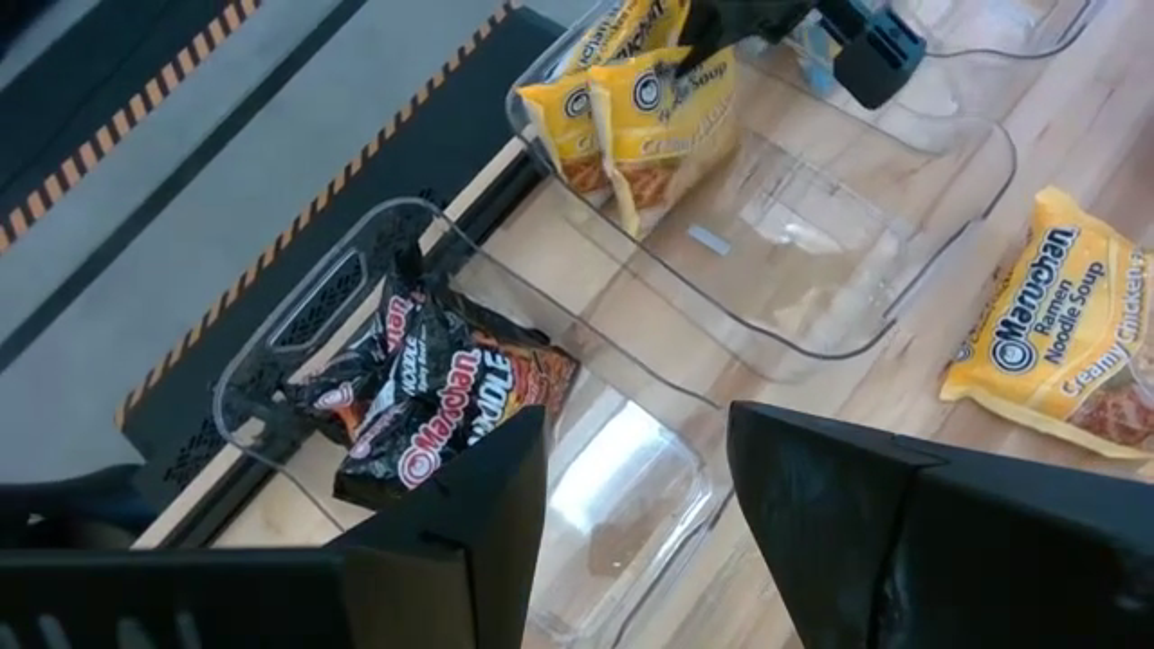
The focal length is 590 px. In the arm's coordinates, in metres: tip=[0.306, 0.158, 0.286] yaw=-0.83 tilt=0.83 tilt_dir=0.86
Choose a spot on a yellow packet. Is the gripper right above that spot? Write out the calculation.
Yellow packet: pixel (1052, 366)
Spot straight below the gripper: (659, 567)
Offset right in the picture ≈ 0.234 m
Offset up in the picture ≈ 0.100 m
Picture right, in the arm's axes = (cos(yaw), sin(yaw)) = (cos(-0.83), sin(-0.83)) = (0.675, -0.738)
Picture up, in the arm's axes = (-sin(yaw), cos(yaw)) = (0.738, 0.675)
Move = offset right × picture right + offset up × picture up = 0.234 × (0.675, -0.738) + 0.100 × (0.738, 0.675) = (0.232, -0.105) m
Target = tip + move = (0.306, 0.158) + (0.232, -0.105) = (0.538, 0.053) m
Length of the move = √(0.232² + (-0.105)²) = 0.255 m
Lined up (within 0.02 m)? 0.255 ≥ 0.02, so no
